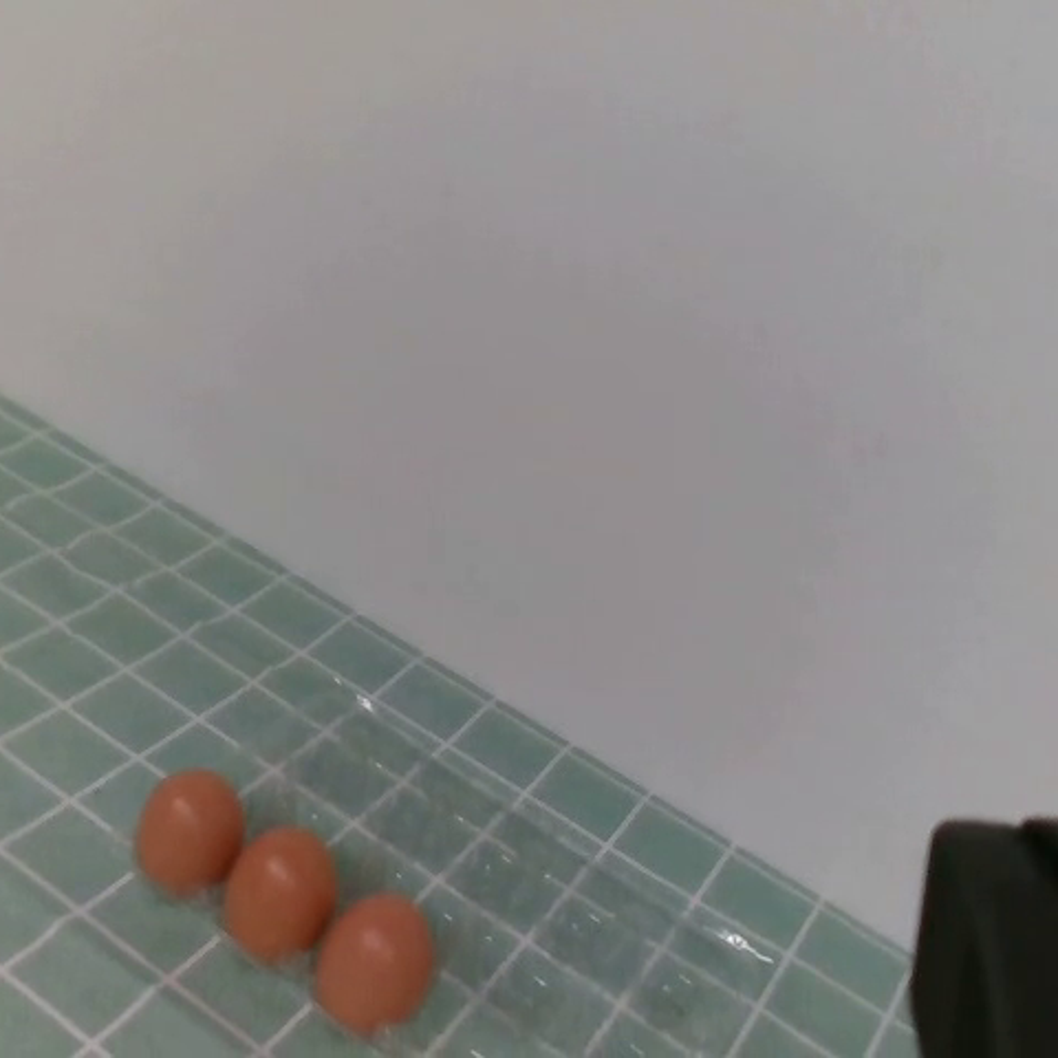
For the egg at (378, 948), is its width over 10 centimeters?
No
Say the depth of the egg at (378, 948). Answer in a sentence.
I'd say 50.4 centimeters.
